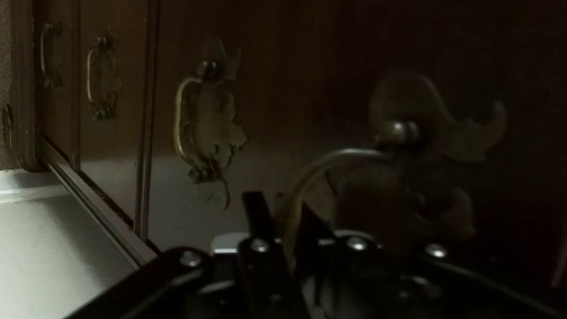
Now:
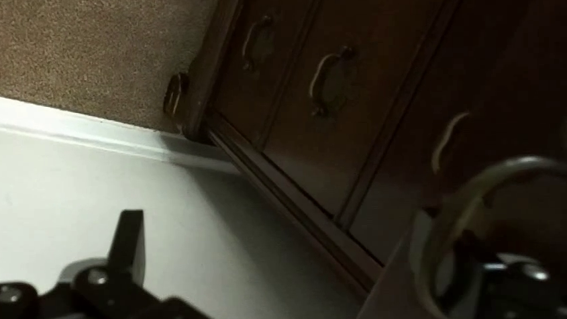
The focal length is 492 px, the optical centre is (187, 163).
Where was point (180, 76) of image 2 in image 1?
[7, 107]
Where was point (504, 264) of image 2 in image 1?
on the gripper
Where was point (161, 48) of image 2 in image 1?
out of view
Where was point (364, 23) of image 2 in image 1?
[109, 8]
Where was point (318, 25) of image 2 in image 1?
[83, 20]
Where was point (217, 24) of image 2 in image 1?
[16, 45]
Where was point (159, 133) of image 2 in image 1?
[11, 173]
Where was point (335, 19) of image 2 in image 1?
[91, 10]
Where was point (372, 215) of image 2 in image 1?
[157, 214]
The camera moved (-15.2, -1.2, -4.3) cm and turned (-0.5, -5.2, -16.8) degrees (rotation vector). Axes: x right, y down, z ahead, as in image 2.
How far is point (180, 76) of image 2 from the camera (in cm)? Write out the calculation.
In image 1: (7, 107)
Lens distortion: small
Corrected for the turn = (7, 107) rotated by (0.5, 5.2, 16.8) degrees = (79, 62)
Disparity in x = 79 − 180 = -101 px
Pixels from centre = 79 − 187 = -108 px
Depth = (focal length × move right − pixels from centre × move ahead) / disparity = (492 × (-15.2) − (-108) × (-4.3)) / (-101) = (-7478.4 − 464.4) / (-101) = -7942.8 / (-101) = 78.6 cm
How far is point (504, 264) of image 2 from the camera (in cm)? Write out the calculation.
In image 1: it moves with the camera, so can't triangulate
Depth ≈ 12.2 cm
